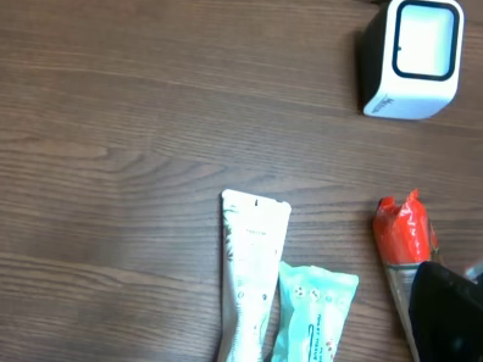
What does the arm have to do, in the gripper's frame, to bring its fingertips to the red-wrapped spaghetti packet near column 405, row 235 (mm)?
Move the gripper 208 mm to the right, 183 mm down and 242 mm forward.

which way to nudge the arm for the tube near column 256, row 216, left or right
The answer is right.

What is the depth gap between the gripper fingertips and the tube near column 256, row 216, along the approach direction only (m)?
Roughly 0.272 m ahead of the tips.

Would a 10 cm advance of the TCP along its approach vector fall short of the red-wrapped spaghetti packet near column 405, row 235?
yes

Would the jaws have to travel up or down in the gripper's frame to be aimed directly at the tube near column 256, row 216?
For pointing at the tube near column 256, row 216, the required vertical shift in the gripper's frame is down.

